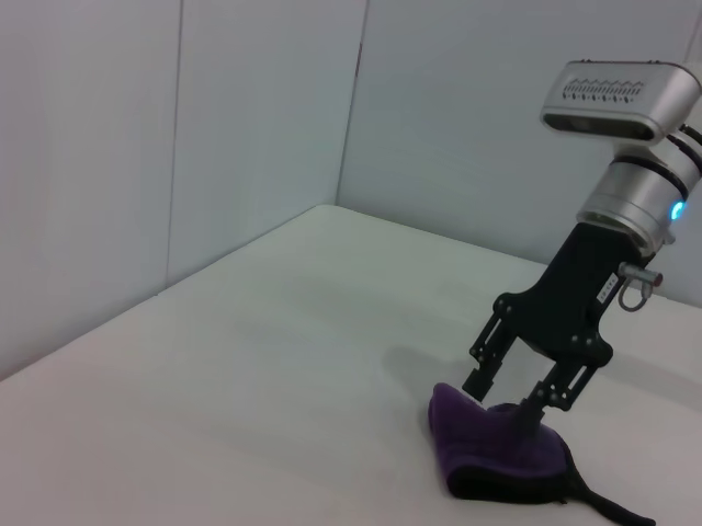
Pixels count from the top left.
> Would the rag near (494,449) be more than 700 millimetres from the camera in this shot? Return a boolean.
False
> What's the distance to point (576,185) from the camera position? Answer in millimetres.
Approximately 861 millimetres.
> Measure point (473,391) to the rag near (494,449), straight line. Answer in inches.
It comes to 1.8 inches.
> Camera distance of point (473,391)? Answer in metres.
Roughly 0.501 metres from the viewpoint.
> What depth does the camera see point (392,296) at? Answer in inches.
The depth is 28.7 inches.
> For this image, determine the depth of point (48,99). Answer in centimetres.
45.2 centimetres or so.
